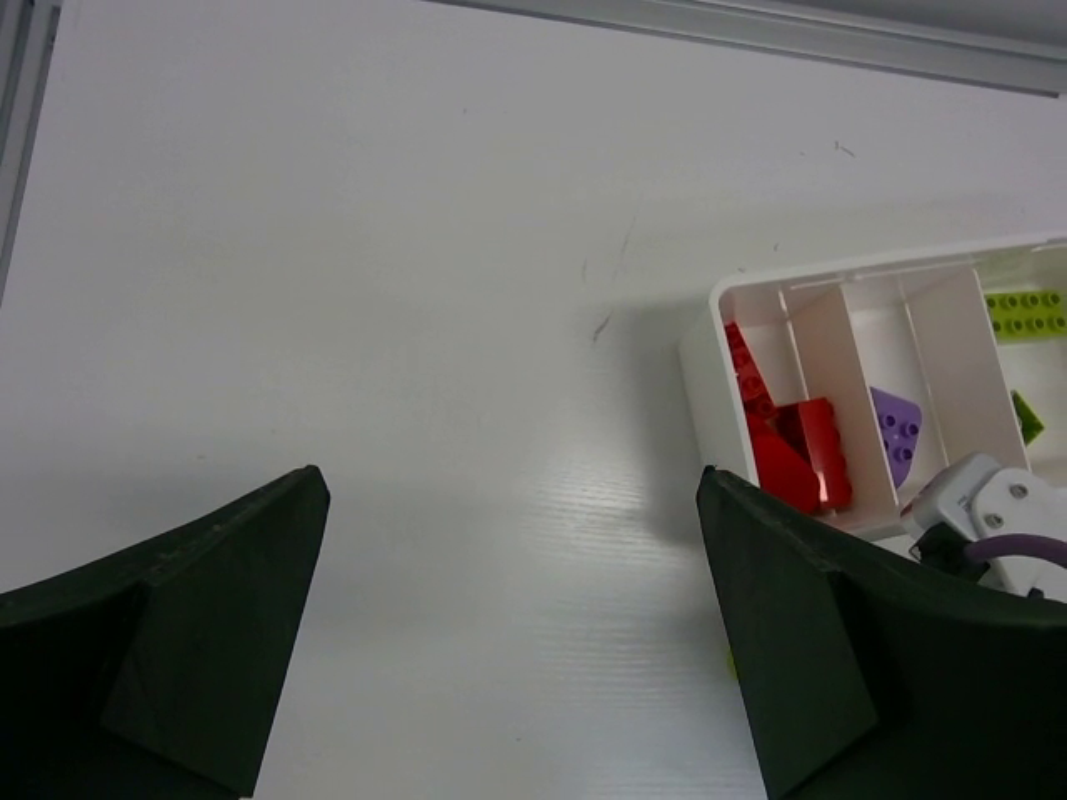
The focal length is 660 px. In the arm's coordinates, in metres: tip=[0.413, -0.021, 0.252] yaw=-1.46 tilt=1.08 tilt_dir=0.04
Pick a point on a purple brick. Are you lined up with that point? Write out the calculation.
Purple brick: at (901, 437)
Going straight down, the gripper lands at: (475, 517)
Gap right in the picture ≈ 0.259 m
Gap up in the picture ≈ 0.045 m
Picture right, in the arm's axes = (cos(yaw), sin(yaw)) = (cos(-1.46), sin(-1.46)) = (0.111, -0.994)
Picture up, in the arm's axes = (-sin(yaw), cos(yaw)) = (0.994, 0.111)
Move = gap right × picture right + gap up × picture up = 0.259 × (0.111, -0.994) + 0.045 × (0.994, 0.111) = (0.073, -0.252) m
Goal = tip + move = (0.413, -0.021) + (0.073, -0.252) = (0.486, -0.273) m
Length of the move = √(0.073² + (-0.252)²) = 0.262 m
Lined up (within 0.02 m)? 0.262 ≥ 0.02, so no
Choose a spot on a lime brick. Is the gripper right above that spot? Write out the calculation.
Lime brick: at (1027, 310)
Going straight down, the gripper lands at: (475, 517)
Gap right in the picture ≈ 0.363 m
Gap up in the picture ≈ 0.131 m
Picture right, in the arm's axes = (cos(yaw), sin(yaw)) = (cos(-1.46), sin(-1.46)) = (0.111, -0.994)
Picture up, in the arm's axes = (-sin(yaw), cos(yaw)) = (0.994, 0.111)
Move = gap right × picture right + gap up × picture up = 0.363 × (0.111, -0.994) + 0.131 × (0.994, 0.111) = (0.171, -0.346) m
Goal = tip + move = (0.413, -0.021) + (0.171, -0.346) = (0.584, -0.367) m
Length of the move = √(0.171² + (-0.346)²) = 0.386 m
Lined up (within 0.02 m)? 0.386 ≥ 0.02, so no
